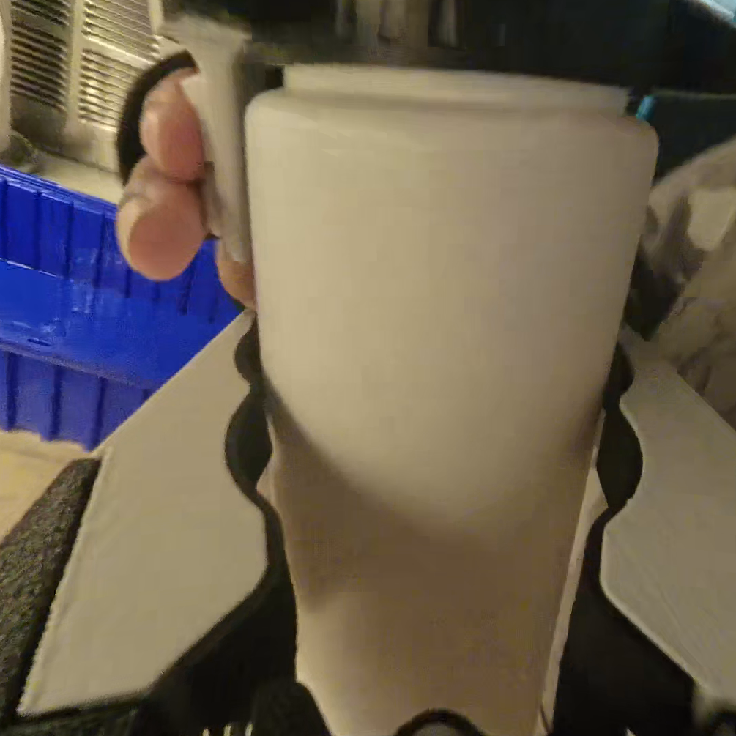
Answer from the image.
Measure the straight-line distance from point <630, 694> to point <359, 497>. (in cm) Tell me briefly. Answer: Straight-line distance, point <630, 694> to point <359, 497>: 5.5 cm.
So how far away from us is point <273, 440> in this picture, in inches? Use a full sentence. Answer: In camera coordinates, point <273, 440> has a depth of 4.7 in.
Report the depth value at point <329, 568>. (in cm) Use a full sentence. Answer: The distance from the camera to point <329, 568> is 11.8 cm.
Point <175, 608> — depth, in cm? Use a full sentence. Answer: The camera is separated from point <175, 608> by 7.1 cm.
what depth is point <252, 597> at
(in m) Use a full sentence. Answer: From the viewpoint of this photo, point <252, 597> is 0.071 m away.
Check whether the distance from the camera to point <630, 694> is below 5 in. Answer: Yes.
